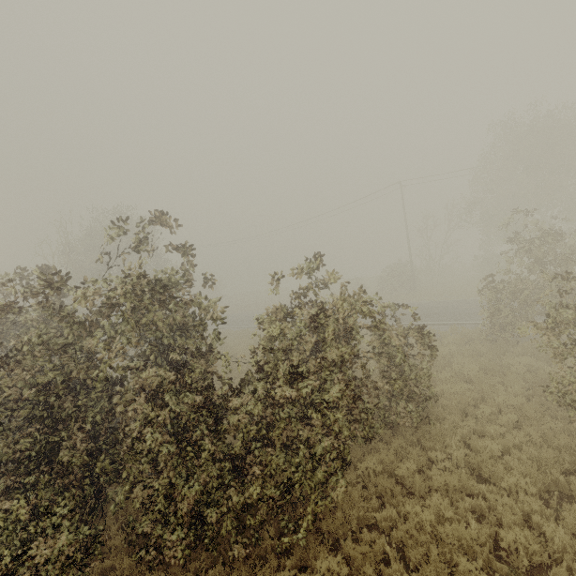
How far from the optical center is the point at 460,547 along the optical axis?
558 cm

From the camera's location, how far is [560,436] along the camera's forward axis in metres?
7.43

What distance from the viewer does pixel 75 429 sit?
6.73 metres

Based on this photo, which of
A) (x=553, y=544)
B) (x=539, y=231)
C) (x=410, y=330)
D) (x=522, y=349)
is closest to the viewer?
(x=553, y=544)

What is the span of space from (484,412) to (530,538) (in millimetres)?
4596

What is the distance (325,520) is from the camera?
642cm

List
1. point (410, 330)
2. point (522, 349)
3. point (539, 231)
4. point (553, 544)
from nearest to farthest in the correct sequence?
point (553, 544) → point (410, 330) → point (522, 349) → point (539, 231)

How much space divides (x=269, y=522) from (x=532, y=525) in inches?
214

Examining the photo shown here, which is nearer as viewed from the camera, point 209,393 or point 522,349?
point 209,393

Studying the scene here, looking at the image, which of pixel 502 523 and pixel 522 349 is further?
pixel 522 349

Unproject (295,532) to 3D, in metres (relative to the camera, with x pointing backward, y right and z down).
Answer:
(-6.10, 0.15, 4.98)

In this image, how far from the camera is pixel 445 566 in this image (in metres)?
5.16

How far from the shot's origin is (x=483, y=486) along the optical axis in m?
6.69

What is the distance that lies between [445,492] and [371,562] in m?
2.31

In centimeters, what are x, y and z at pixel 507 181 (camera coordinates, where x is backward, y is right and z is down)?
(-2656, 1949, -944)

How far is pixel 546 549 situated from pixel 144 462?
7.80 meters

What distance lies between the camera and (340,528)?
6.22 meters

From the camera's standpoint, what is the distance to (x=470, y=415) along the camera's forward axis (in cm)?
972

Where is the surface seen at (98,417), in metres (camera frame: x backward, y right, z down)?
(-7.15, -4.48, 3.09)

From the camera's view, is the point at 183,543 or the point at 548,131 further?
the point at 548,131

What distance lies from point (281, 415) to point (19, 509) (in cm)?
436

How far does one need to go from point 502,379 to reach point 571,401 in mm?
4266

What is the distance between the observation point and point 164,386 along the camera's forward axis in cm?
663
